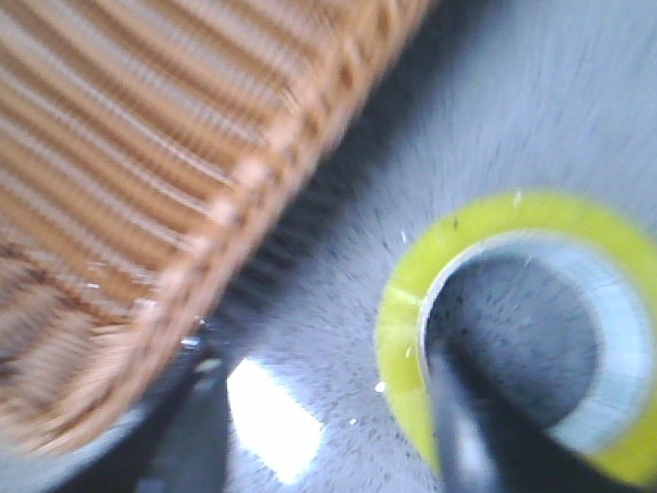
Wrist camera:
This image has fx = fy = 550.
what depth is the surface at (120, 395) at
Looks like 21 cm.
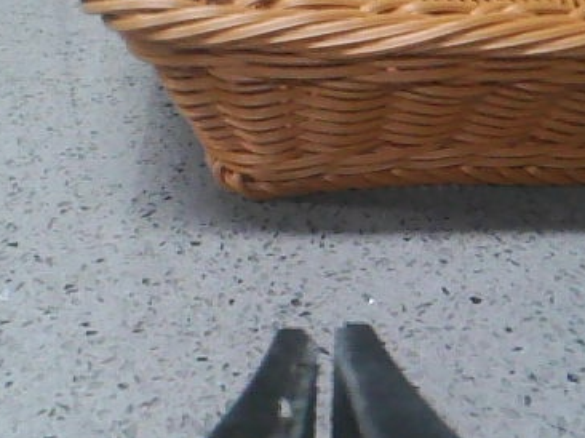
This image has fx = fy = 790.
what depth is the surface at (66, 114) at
Looks like 26 cm.
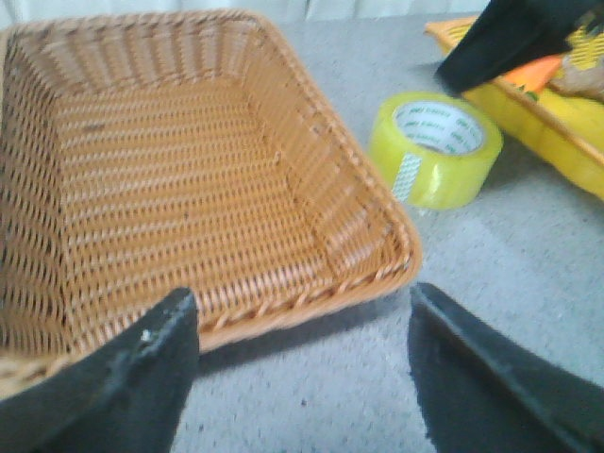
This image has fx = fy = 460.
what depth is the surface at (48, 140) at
Looks like 37 cm.
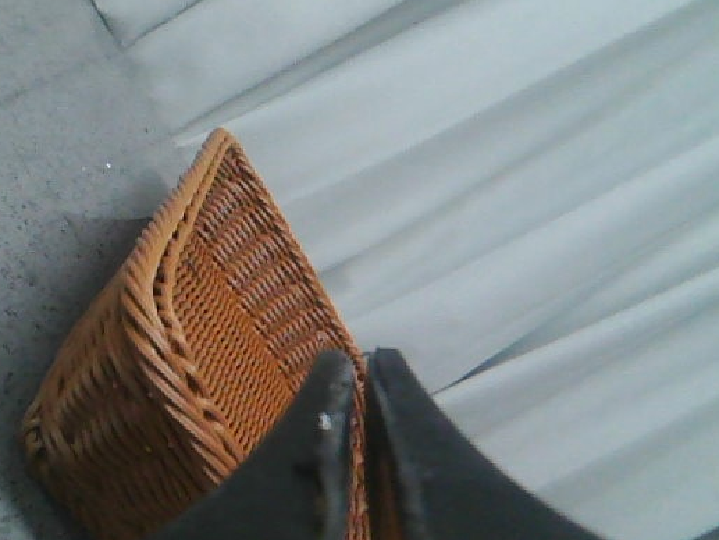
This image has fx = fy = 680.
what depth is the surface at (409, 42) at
Looks like 60 cm.
